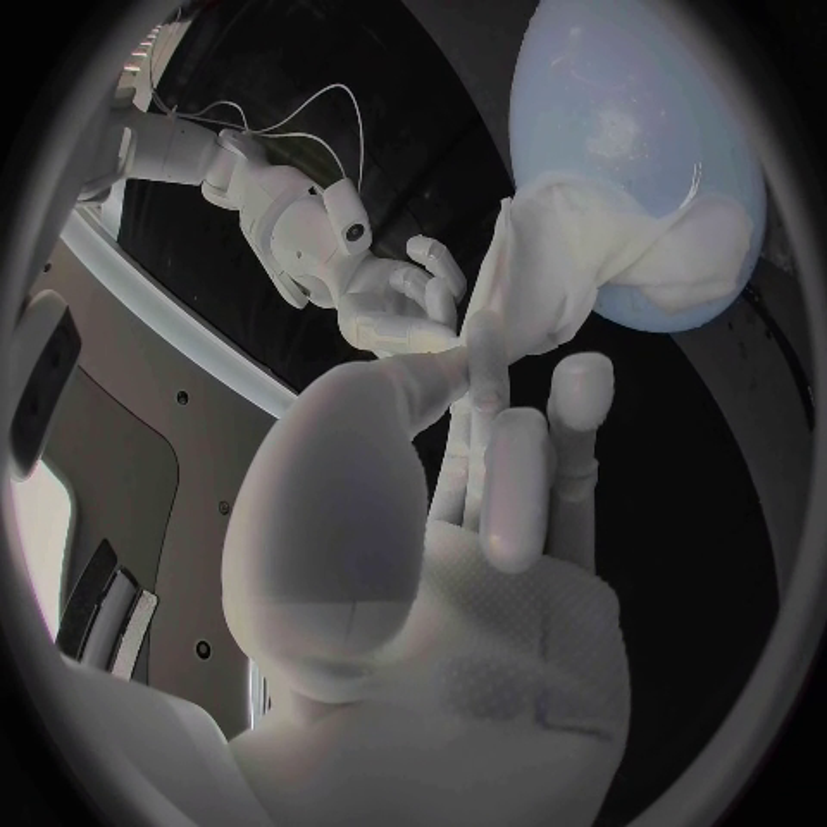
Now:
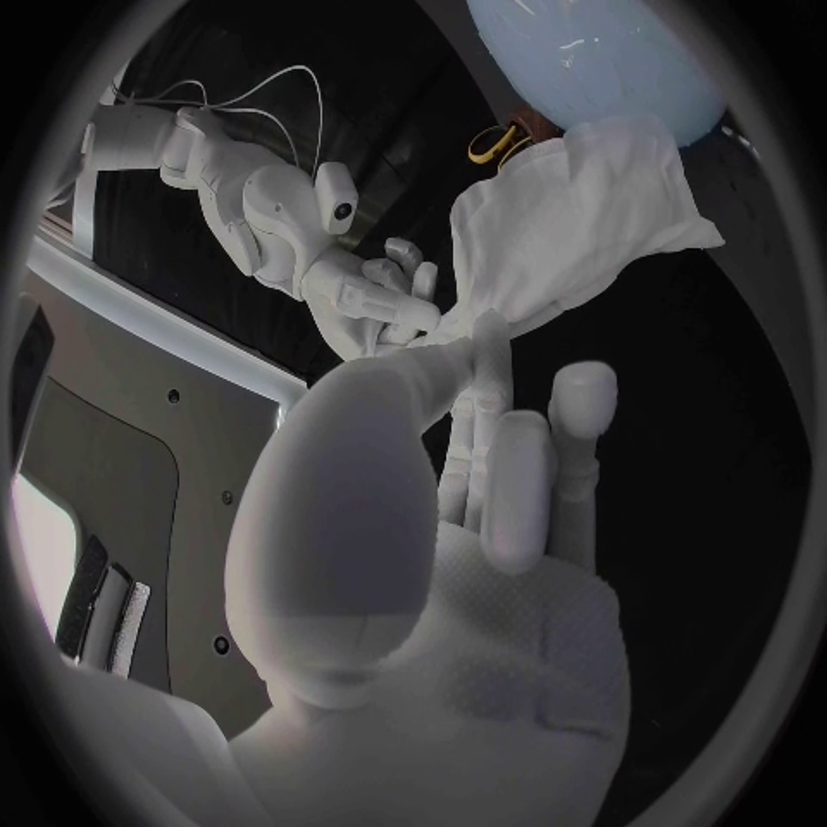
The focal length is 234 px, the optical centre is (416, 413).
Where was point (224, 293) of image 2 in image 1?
[242, 306]
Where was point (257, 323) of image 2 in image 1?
[271, 340]
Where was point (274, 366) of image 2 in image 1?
[283, 384]
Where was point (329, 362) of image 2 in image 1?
hidden
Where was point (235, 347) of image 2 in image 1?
[246, 359]
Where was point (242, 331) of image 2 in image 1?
[255, 345]
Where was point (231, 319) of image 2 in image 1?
[246, 332]
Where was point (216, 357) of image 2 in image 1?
[227, 366]
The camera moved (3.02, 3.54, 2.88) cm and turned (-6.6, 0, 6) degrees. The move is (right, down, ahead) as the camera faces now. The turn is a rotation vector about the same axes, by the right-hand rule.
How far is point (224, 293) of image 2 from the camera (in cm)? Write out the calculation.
Match in image 1: (242, 306)
Lens distortion: too large to triangulate
Estimated depth ≈ 105.2 cm
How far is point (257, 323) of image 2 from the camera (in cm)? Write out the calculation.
Match in image 1: (271, 340)
Lens distortion: too large to triangulate
Estimated depth ≈ 131.1 cm
